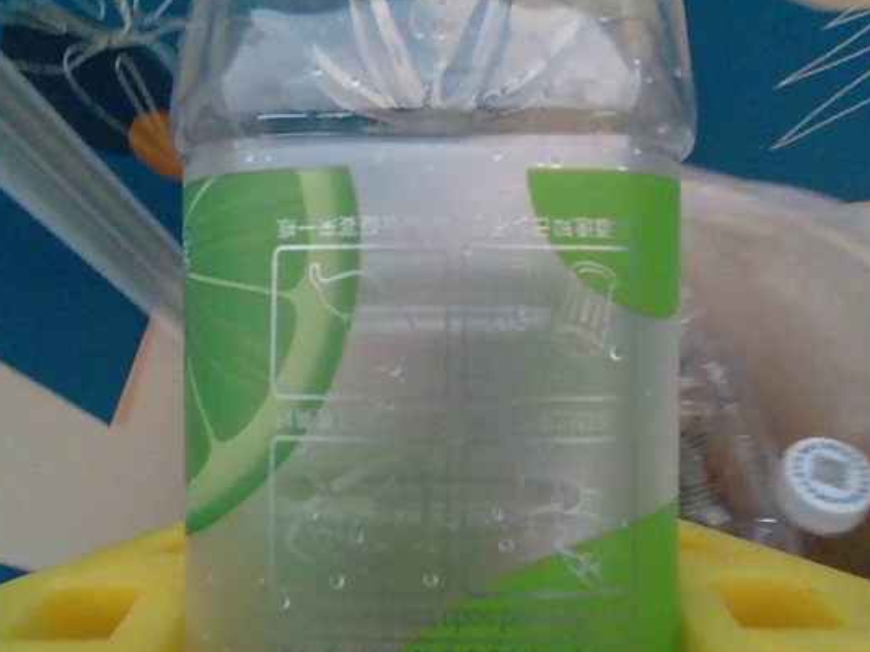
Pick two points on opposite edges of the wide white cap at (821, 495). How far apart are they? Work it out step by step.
Physical span ≈ 3.5 cm
Opposite edges: (805, 528), (847, 444)
Apparent span = √((847 - 805)² + (528 - 444)²) = 94 px
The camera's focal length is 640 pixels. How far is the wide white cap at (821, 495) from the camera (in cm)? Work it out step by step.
Distance = focal length × physical span / apparent span = 640 × 3.5 / 94 = 23.8 cm
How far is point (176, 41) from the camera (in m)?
0.36
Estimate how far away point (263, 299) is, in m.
0.06
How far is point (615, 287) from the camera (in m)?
0.06
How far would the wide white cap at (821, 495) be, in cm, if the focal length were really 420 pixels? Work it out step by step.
Distance = focal length × physical span / apparent span = 420 × 3.5 / 94 = 15.6 cm
